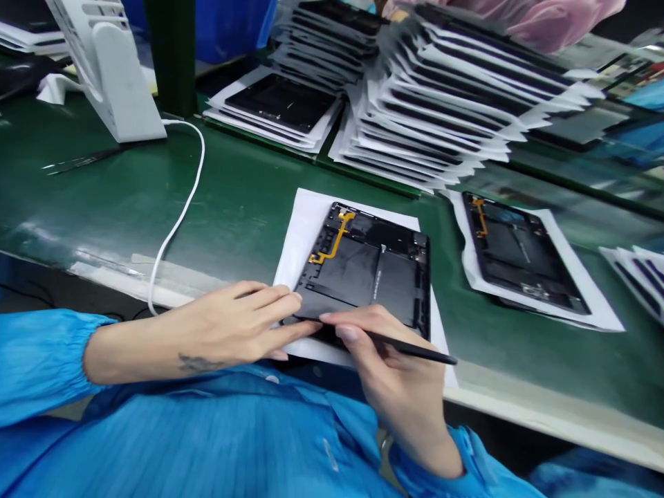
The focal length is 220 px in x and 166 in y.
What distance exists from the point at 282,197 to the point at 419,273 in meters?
0.222

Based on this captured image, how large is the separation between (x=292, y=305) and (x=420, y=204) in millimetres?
376

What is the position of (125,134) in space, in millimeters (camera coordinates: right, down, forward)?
(-253, -197, 203)

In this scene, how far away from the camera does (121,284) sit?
14.9 centimetres

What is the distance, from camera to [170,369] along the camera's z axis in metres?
0.122

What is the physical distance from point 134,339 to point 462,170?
508 mm

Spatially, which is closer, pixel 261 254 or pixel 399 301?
pixel 261 254

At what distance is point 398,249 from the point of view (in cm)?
35.0

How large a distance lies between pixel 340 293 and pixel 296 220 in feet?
0.425

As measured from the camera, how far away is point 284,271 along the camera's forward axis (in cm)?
24.4

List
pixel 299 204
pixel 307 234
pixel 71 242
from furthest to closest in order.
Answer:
pixel 299 204 > pixel 307 234 > pixel 71 242

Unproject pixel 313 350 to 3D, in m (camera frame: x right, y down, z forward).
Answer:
(-0.018, 0.126, 0.217)

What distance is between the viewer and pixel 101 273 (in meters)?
0.144

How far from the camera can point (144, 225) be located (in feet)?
0.613

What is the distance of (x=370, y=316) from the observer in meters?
0.189

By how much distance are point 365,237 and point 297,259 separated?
0.375ft

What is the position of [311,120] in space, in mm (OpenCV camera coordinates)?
(-35, -293, 381)

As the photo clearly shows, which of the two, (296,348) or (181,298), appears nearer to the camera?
(181,298)

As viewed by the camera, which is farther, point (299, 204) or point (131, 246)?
point (299, 204)

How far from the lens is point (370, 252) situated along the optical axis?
0.323 metres

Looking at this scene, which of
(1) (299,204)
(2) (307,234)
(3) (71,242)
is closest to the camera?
(3) (71,242)

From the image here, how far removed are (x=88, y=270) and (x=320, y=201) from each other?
302 millimetres

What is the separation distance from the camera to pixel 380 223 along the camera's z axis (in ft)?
1.187
